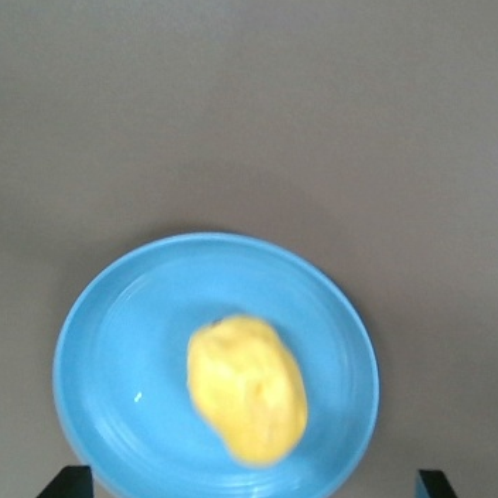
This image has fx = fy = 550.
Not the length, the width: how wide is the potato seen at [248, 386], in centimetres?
6.0 centimetres
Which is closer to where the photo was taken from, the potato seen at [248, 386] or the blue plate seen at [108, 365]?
the potato
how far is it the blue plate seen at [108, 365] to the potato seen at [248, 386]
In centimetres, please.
10.7 centimetres
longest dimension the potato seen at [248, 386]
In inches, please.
3.4 inches
